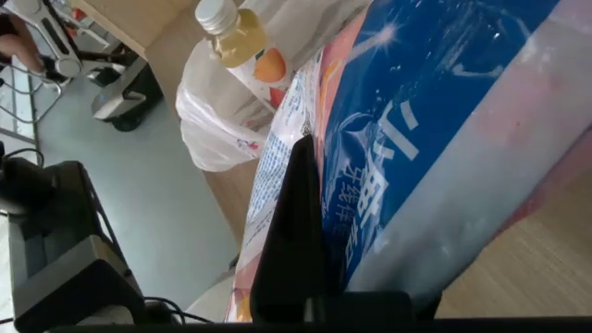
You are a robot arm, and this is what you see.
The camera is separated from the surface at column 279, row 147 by 0.134 meters.
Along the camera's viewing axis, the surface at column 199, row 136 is 0.418 meters out.
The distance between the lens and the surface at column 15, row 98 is 2.719 meters.
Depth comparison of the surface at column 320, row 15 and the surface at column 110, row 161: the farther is the surface at column 110, row 161.
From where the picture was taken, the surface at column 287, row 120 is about 0.134 meters away.
